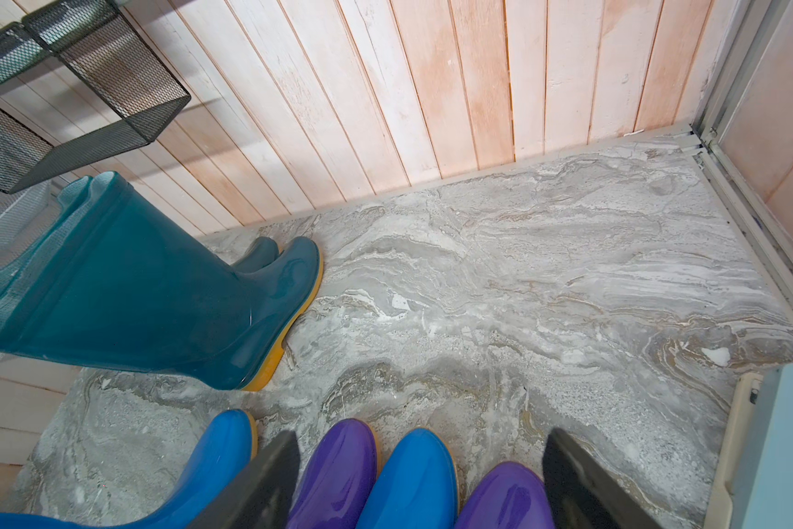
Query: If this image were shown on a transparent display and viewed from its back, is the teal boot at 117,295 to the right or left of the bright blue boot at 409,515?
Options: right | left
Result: right
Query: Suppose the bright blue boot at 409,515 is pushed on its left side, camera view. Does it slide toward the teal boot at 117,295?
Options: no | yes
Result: no
